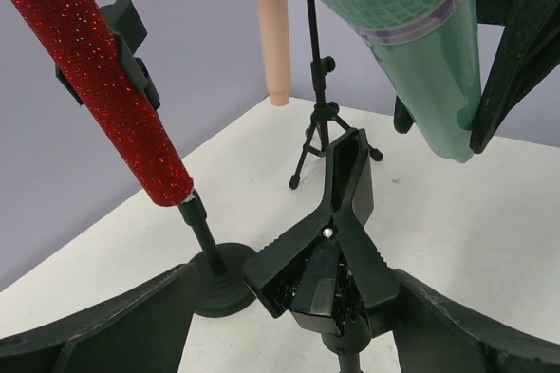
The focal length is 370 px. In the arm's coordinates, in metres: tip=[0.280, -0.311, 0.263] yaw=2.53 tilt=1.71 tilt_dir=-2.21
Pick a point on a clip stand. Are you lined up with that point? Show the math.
Clip stand: at (326, 247)
Going straight down, the gripper lands at: (289, 274)
Error right in the picture ~ 0.016 m
Error up in the picture ~ -0.001 m
Picture right, in the arm's axes = (cos(yaw), sin(yaw)) = (cos(2.53), sin(2.53)) = (-0.819, 0.574)
Picture up, in the arm's axes = (-sin(yaw), cos(yaw)) = (-0.574, -0.819)
Move = error right * picture right + error up * picture up = 0.016 * (-0.819, 0.574) + (-0.001) * (-0.574, -0.819) = (-0.013, 0.010) m
New position = tip + move = (0.280, -0.311) + (-0.013, 0.010) = (0.267, -0.301) m
Distance to move = sqrt((-0.013)**2 + 0.010**2) = 0.016 m
Lined up (within 0.02 m)? 0.016 < 0.02, so yes
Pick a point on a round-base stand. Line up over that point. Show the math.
Round-base stand: at (220, 285)
Going straight down, the gripper lands at: (289, 274)
Error right in the picture ~ -0.125 m
Error up in the picture ~ 0.188 m (measured in the arm's xy plane; from this camera angle, the point appears below the landing spot)
Picture right, in the arm's axes = (cos(yaw), sin(yaw)) = (cos(2.53), sin(2.53)) = (-0.819, 0.574)
Picture up, in the arm's axes = (-sin(yaw), cos(yaw)) = (-0.574, -0.819)
Move = error right * picture right + error up * picture up = -0.125 * (-0.819, 0.574) + 0.188 * (-0.574, -0.819) = (-0.006, -0.226) m
New position = tip + move = (0.280, -0.311) + (-0.006, -0.226) = (0.274, -0.537) m
Distance to move = sqrt((-0.006)**2 + (-0.226)**2) = 0.226 m
Already lined up (within 0.02 m)? 0.226 >= 0.02, so no
